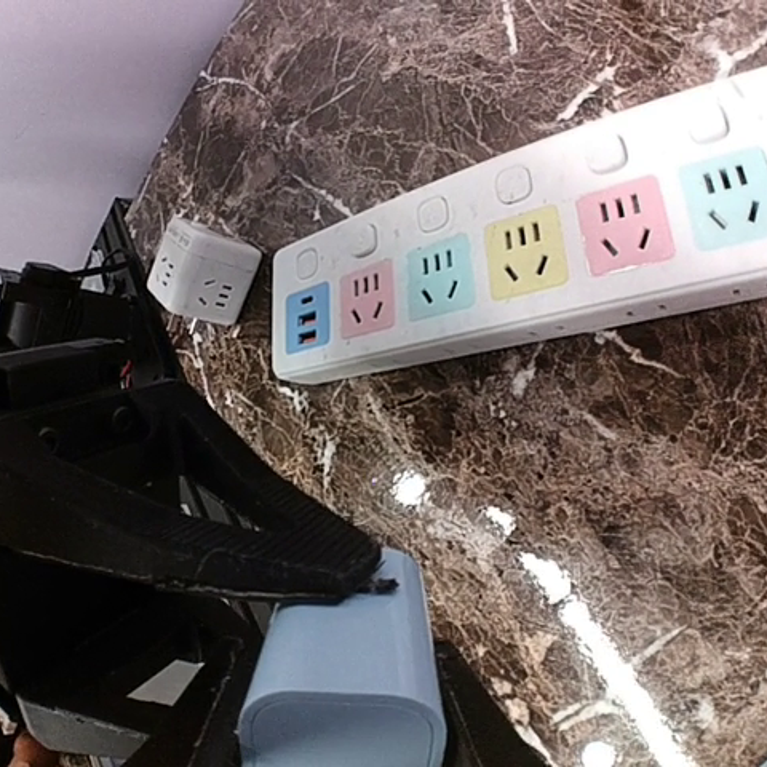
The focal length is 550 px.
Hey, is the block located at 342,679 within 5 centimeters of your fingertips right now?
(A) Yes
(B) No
A
